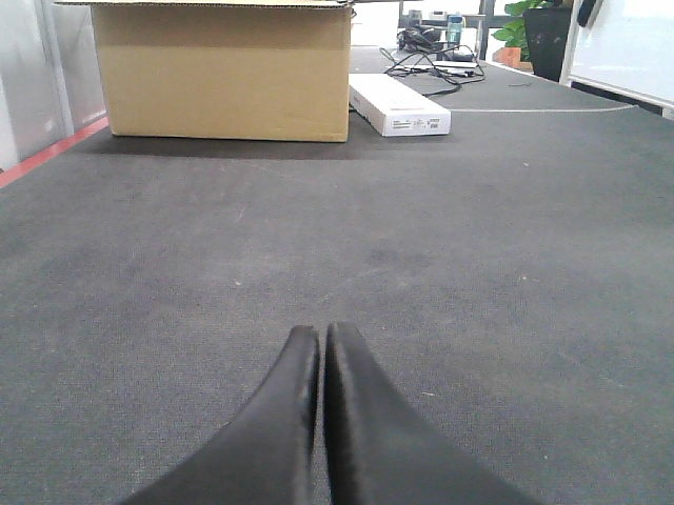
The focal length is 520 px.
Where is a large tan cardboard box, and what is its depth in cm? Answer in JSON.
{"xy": [222, 72], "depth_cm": 82.6}
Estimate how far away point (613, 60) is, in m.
1.63
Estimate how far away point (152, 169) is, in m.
0.76
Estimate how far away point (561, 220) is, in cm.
64.9
